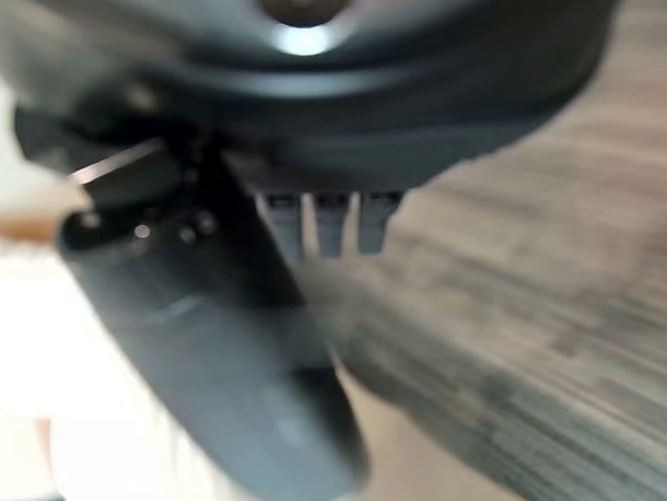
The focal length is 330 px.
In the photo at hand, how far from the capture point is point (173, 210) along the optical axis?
60 mm

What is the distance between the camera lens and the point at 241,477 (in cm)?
8.7

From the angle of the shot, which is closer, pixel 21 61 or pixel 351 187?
pixel 21 61

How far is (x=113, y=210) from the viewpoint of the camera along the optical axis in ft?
0.200

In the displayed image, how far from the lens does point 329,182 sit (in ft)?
0.263

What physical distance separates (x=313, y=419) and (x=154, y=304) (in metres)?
0.046

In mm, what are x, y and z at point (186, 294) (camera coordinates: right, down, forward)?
(-28, 8, 62)

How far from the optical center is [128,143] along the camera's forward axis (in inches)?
2.46

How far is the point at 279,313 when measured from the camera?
7.3cm

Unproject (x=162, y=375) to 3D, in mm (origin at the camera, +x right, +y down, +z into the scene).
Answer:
(-37, 27, 70)

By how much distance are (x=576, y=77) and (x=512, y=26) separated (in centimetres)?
2.0

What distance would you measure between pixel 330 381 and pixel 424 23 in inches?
3.08

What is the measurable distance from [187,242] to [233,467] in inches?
2.54

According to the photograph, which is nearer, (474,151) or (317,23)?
(317,23)

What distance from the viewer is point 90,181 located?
0.058 m

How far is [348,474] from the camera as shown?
82 mm

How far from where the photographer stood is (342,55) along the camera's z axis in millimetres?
52

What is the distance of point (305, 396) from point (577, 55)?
8.6 centimetres

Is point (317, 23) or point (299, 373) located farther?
point (299, 373)

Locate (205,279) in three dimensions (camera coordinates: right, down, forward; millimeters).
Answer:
(-25, 6, 63)

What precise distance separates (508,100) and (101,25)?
0.066 meters
